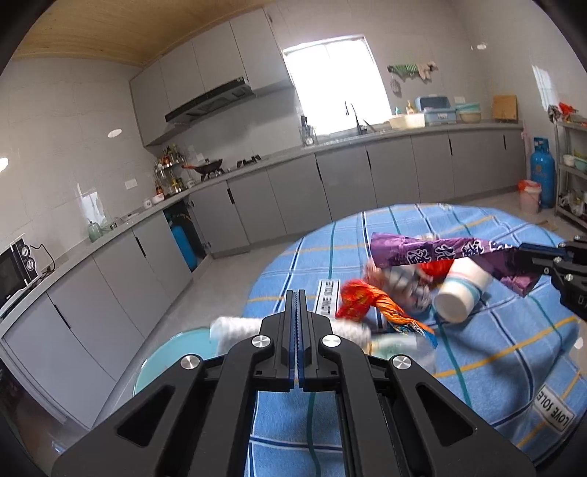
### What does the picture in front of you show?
A kitchen with grey cabinets is seen behind a table with a blue striped cloth, where various wrappers and containers are piled up and a black gripper holds a purple wrapper.

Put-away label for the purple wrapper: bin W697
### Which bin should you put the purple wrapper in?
The purple wrapper should go in bin W697.

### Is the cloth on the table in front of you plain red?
No, the cloth is mostly blue with stripes.

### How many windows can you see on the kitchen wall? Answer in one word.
One

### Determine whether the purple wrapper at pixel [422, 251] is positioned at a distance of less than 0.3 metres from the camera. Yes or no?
Yes.

